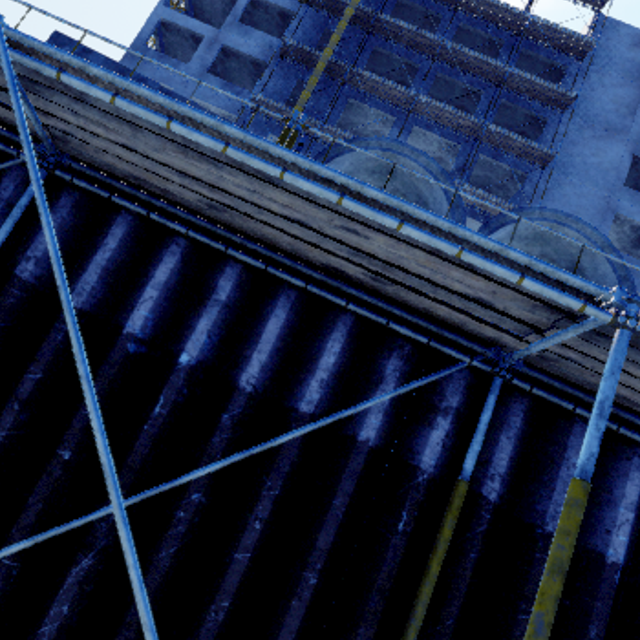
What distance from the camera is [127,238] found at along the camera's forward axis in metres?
4.69

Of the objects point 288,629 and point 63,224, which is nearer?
point 288,629

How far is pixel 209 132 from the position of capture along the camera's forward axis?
11.2ft

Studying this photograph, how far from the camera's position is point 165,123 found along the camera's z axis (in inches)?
125

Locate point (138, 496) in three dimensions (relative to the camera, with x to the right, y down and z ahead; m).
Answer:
(-1.32, 1.25, 4.10)

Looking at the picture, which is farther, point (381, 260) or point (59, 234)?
point (59, 234)

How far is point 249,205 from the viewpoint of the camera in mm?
4110

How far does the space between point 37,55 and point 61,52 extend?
30 centimetres

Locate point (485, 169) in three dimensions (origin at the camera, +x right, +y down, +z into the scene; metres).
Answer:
(9.52, -8.97, 35.46)

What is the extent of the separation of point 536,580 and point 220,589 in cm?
228

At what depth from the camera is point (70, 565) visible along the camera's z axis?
3.99 metres

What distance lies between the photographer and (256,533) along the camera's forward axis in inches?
167

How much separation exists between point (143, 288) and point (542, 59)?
38178mm

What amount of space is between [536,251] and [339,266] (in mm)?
3056

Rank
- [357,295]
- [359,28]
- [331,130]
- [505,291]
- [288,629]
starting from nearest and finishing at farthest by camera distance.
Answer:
[505,291], [288,629], [357,295], [331,130], [359,28]

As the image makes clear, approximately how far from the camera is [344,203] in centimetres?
322

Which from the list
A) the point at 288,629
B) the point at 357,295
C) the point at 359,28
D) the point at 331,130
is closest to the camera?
the point at 288,629

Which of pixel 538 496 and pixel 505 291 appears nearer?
pixel 505 291

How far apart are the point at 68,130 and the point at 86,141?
5.8 inches

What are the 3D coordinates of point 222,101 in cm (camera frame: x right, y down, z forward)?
(-561, -1232, 3212)

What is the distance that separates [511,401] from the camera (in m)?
4.80

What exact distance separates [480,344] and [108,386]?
290 centimetres

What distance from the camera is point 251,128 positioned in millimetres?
31954
